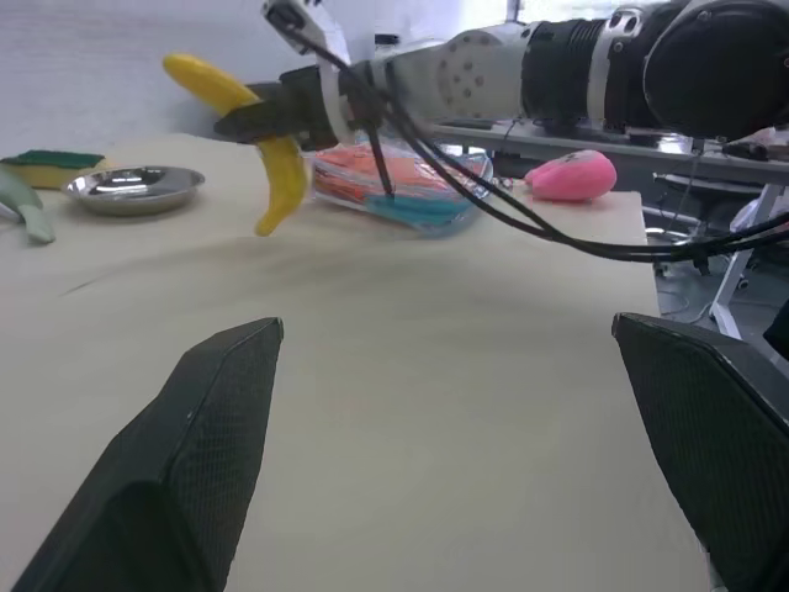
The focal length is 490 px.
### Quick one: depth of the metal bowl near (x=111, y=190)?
52.4 cm.

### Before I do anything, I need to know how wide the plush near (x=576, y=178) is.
5.5 cm.

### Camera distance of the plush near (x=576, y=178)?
56.0 cm.

